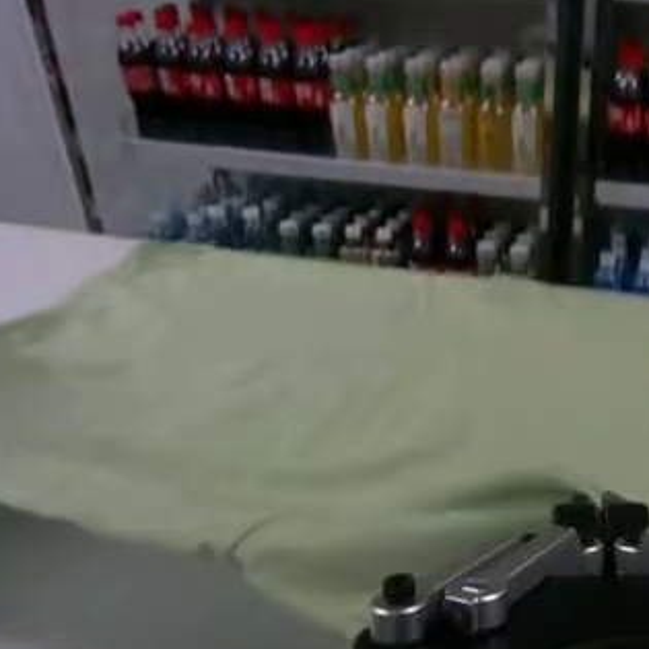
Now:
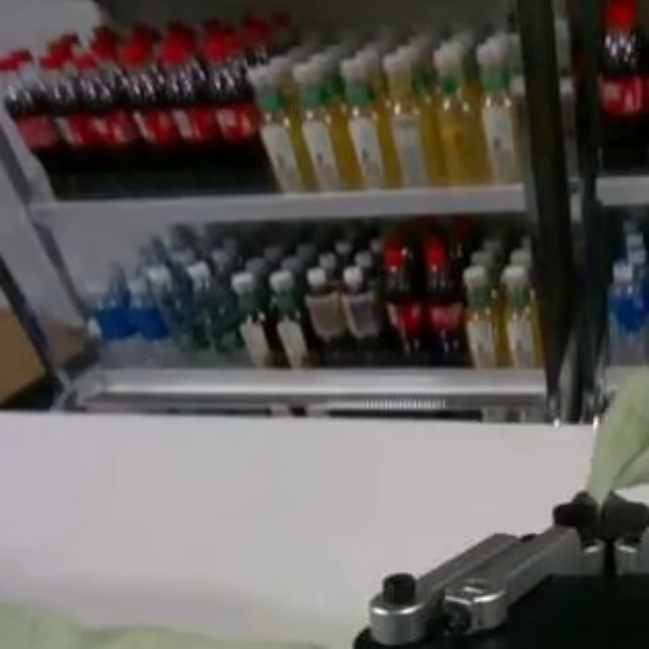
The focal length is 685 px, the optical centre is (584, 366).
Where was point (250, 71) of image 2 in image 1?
[327, 55]
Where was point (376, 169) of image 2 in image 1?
[419, 149]
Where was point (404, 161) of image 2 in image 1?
[444, 146]
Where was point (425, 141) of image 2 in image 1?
[464, 132]
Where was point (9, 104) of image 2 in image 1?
[120, 52]
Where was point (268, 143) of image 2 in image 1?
[334, 115]
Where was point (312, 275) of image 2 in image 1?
[349, 229]
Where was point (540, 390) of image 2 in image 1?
hidden
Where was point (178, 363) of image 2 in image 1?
hidden
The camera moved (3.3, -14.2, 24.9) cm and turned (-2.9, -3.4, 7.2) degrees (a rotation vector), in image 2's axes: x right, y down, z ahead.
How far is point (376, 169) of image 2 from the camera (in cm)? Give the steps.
In image 1: (419, 149)
Lens distortion: small
With the camera's turn undone = (419, 149) rotated by (2.9, 3.4, -7.2) degrees = (431, 134)
Disparity in x = 431 − 376 = 55 px
Pixels from centre = 431 − 584 = -153 px
Depth = (focal length × move right − pixels from centre × move ahead) / disparity = (685 × 3.3 − (-153) × 24.9) / 55 = (2260.5 − (-3809.7)) / 55 = 6070.2 / 55 = 110.4 cm
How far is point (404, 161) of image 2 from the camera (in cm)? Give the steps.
In image 1: (444, 146)
Lens distortion: small
With the camera's turn undone = (444, 146) rotated by (2.9, 3.4, -7.2) degrees = (455, 127)
Disparity in x = 455 − 404 = 51 px
Pixels from centre = 455 − 584 = -129 px
Depth = (focal length × move right − pixels from centre × move ahead) / disparity = (685 × 3.3 − (-129) × 24.9) / 51 = (2260.5 − (-3212.1)) / 51 = 5472.6 / 51 = 107.3 cm
